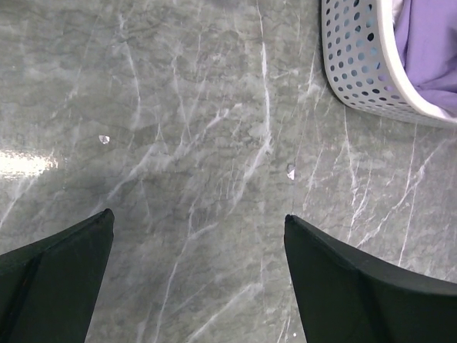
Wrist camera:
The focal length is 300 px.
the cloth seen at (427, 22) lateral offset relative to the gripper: 21.0 centimetres to the right.
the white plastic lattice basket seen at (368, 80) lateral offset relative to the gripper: 14.4 centimetres to the right.
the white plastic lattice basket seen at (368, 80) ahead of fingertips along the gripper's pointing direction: 15.9 centimetres.
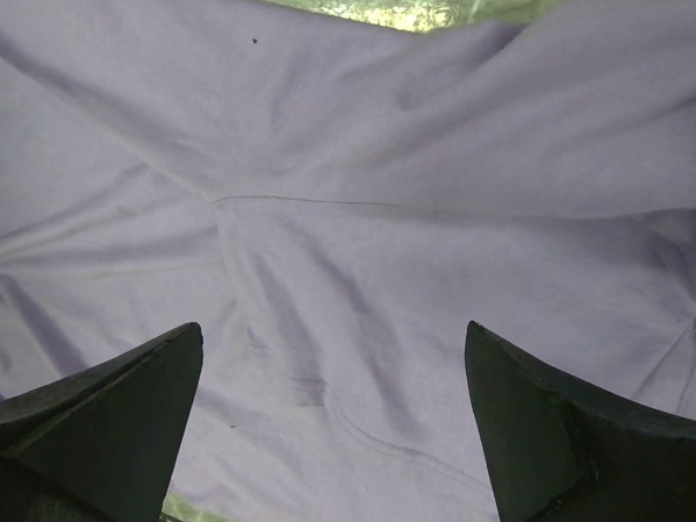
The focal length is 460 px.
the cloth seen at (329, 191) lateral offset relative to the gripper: 0.4 centimetres to the left.
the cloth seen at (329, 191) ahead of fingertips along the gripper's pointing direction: 8.5 centimetres.
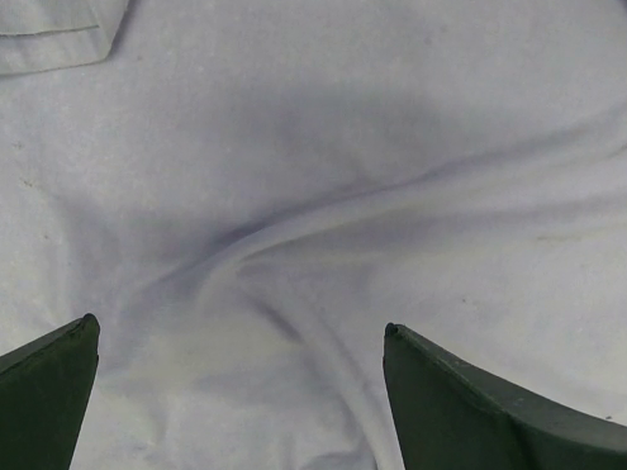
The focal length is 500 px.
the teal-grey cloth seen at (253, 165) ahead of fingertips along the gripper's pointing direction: 9.0 centimetres.
